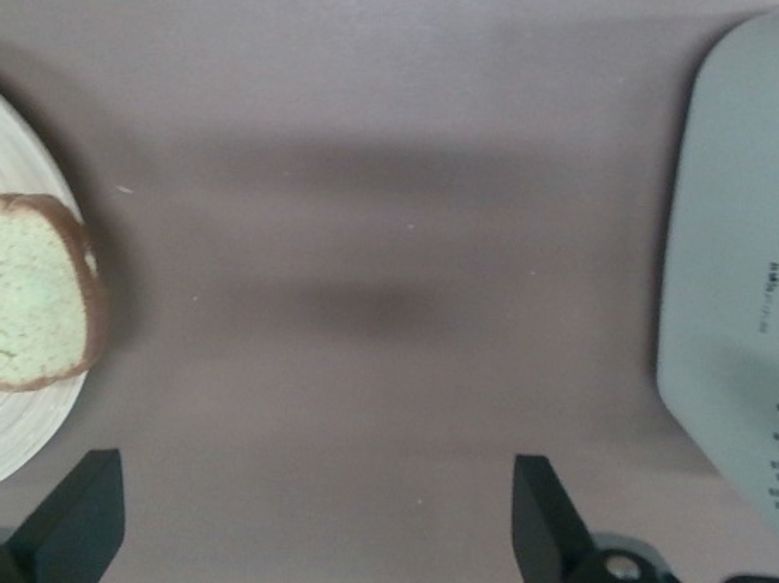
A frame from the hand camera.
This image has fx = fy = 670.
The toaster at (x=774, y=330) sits 272 millimeters from the camera.
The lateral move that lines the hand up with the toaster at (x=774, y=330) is 180 millimeters to the right.
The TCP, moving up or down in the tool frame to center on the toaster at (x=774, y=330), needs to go 5 millimeters up.
